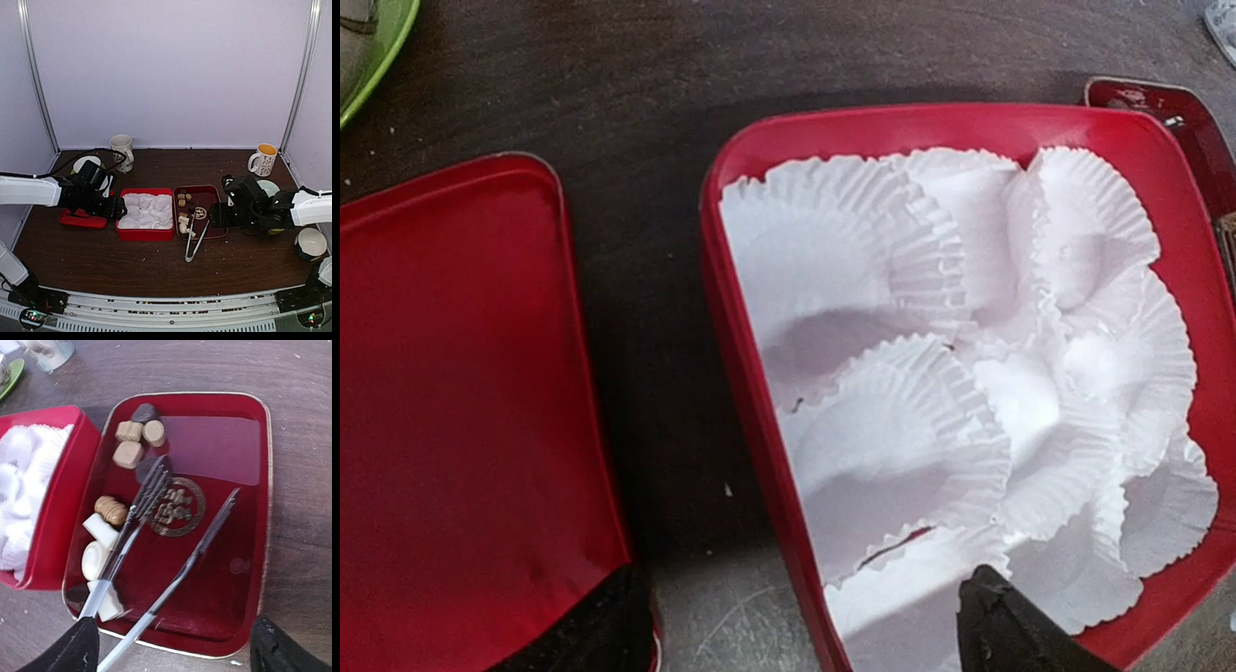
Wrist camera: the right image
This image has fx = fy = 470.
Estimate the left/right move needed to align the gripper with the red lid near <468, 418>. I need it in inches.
4.3 in left

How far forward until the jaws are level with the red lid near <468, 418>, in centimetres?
~4.2 cm

